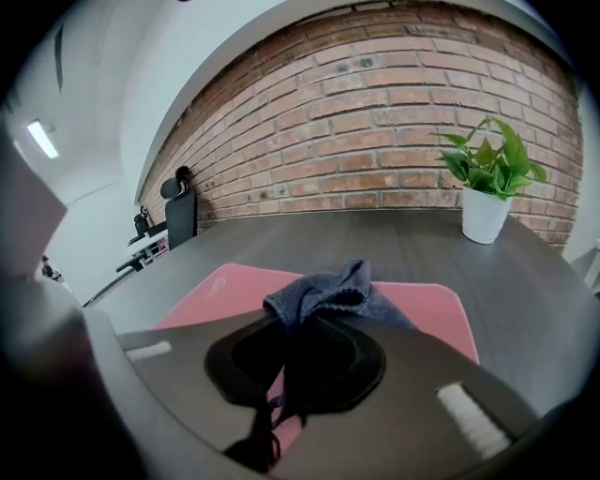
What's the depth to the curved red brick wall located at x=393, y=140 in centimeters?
Depth: 30.0cm.
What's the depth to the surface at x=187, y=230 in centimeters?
Depth: 68.5cm.
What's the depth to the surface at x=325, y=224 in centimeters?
Depth: 38.1cm.
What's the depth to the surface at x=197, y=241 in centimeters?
Depth: 50.1cm.
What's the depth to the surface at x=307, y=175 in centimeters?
Depth: 45.6cm.
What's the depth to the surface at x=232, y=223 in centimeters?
Depth: 61.1cm.
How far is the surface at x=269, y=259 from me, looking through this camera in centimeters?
It's about 28.3cm away.
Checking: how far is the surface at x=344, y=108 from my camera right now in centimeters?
Somewhere near 31.1cm.
